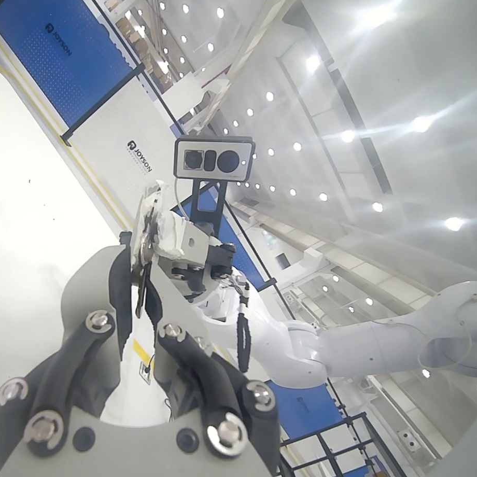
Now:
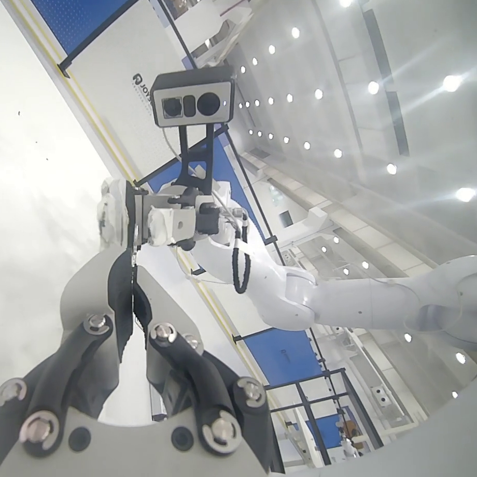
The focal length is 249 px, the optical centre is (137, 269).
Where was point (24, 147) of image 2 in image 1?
[33, 211]
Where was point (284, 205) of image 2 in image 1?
[279, 247]
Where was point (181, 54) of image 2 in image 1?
[169, 122]
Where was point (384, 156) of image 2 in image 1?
[369, 196]
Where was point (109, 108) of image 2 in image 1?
[107, 170]
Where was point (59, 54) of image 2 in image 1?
[62, 127]
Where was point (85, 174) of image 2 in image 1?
[87, 231]
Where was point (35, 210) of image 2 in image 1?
[42, 267]
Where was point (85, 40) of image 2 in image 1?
[85, 114]
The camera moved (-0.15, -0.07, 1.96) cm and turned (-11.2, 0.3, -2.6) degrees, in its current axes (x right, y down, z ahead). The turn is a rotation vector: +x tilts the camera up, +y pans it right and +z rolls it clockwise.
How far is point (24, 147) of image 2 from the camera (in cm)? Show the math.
Match in image 1: (33, 211)
Lens distortion: small
Without the rotation = (33, 211) rotated by (11.2, -0.3, 2.6) degrees = (28, 151)
Shift in x = 28 - 24 = 4 px, too small to triangulate
Estimated depth ≈ 33.0 cm
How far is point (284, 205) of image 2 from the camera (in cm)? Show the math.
Match in image 1: (279, 247)
Lens distortion: small
Without the rotation = (279, 247) rotated by (11.2, -0.3, 2.6) degrees = (284, 203)
Shift in y = 203 - 205 = -2 px, too small to triangulate
Estimated depth ≈ 625.1 cm
